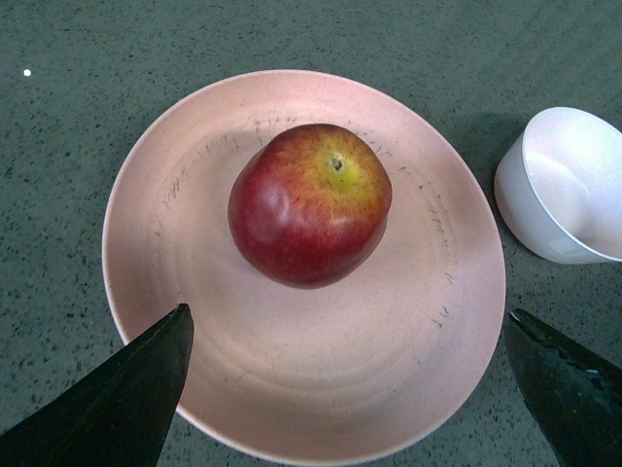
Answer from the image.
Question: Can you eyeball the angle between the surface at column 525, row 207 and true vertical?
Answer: 14 deg.

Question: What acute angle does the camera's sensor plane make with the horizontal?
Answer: 29 deg.

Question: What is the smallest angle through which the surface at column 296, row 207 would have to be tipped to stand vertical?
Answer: 67 deg.

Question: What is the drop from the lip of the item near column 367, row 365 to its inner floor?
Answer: 26 mm.

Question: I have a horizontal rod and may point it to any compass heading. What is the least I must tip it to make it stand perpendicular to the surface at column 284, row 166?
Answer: 75 deg.

